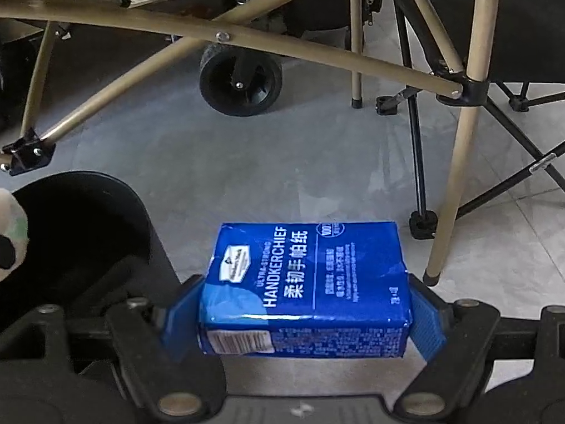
A grasp on the blue tissue pack @ (285, 289) requires a jaw opening of about 2.6 inches.
The picture puts the blue tissue pack @ (285, 289) at a depth of 5.0 inches.
